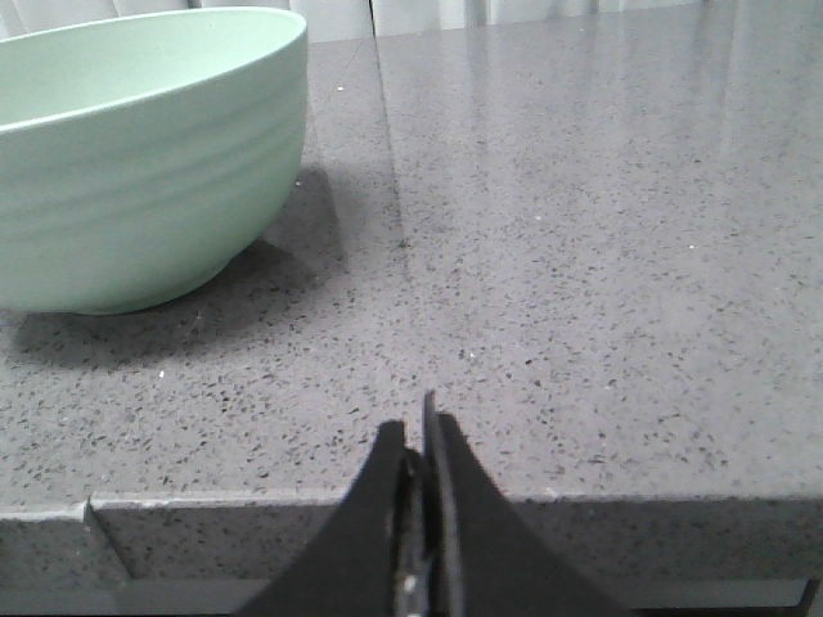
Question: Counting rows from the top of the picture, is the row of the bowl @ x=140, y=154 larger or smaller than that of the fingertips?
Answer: smaller

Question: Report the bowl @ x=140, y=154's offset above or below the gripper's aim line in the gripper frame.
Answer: up by 4.2 cm

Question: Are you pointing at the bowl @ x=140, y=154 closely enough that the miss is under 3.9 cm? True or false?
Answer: false

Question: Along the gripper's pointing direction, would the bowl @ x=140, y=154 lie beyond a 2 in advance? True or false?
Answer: true

